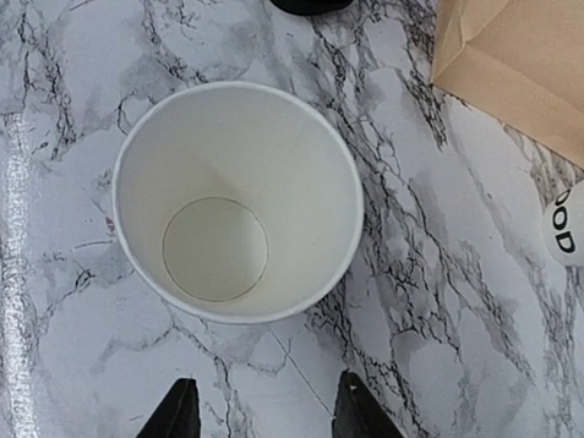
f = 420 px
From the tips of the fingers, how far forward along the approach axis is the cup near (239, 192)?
147 millimeters
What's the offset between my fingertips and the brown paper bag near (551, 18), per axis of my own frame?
right by 190 millimeters / up by 90 millimeters / forward by 181 millimeters
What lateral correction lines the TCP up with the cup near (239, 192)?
left by 13 millimeters
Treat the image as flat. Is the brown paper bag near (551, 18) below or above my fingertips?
above
